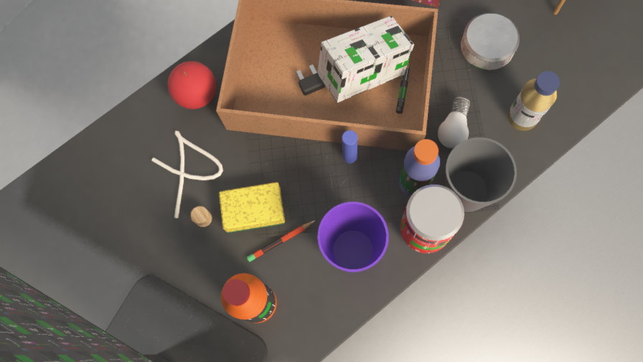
Looking at this photo, what's the depth of the bottle at pixel (534, 101)? Measure in millimeters. Return JSON. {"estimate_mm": 814}
Would you say the spot at pixel (482, 233) is behind the cylinder at pixel (349, 146), depth-wise, from the camera's view? Return JSON. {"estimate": true}
Estimate, in the real 3D scene, the distance from the spot at pixel (482, 233) to the box at pixel (364, 58). Measure in millimeters. Return JSON. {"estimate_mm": 1029}
How far would I have to move to get from the bottle at pixel (534, 101) to the cup at pixel (353, 236) in a straight line? Measure in millimeters. Return JSON. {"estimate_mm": 315}
Give me the range from the camera to the spot at pixel (485, 28). Measure in millimeters. Return JSON. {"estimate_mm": 912}
What's the depth to the cup at pixel (353, 236)? Measure in millimeters. Return JSON. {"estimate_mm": 866}
The box at pixel (364, 58) is how far from the camera? Measure in millimeters. Return JSON. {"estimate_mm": 838}
Is the spot at pixel (171, 352) or the spot at pixel (618, 122) the nearer one? Return JSON. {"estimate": "spot at pixel (171, 352)"}
